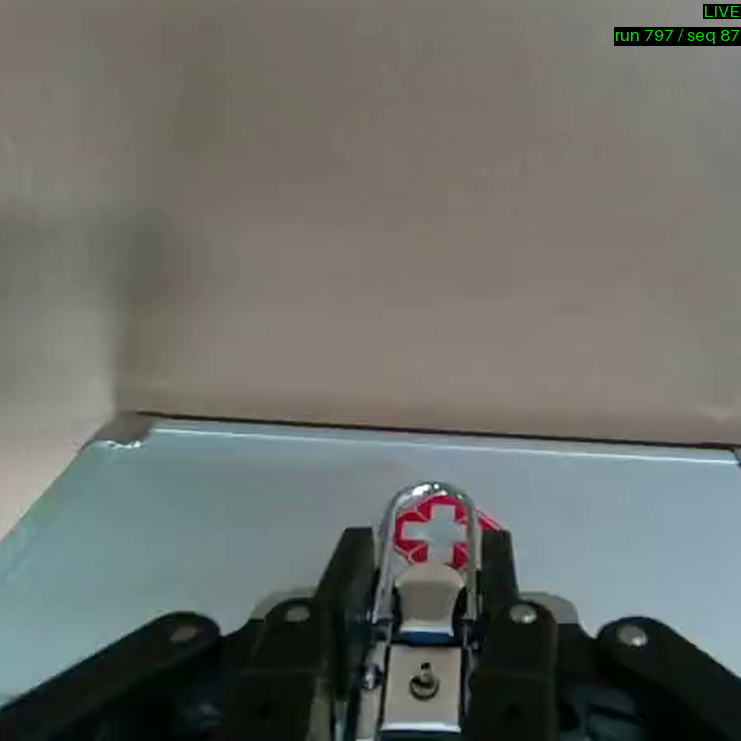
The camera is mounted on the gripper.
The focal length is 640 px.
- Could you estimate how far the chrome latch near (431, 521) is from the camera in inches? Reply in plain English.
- I'd say 7.2 inches.
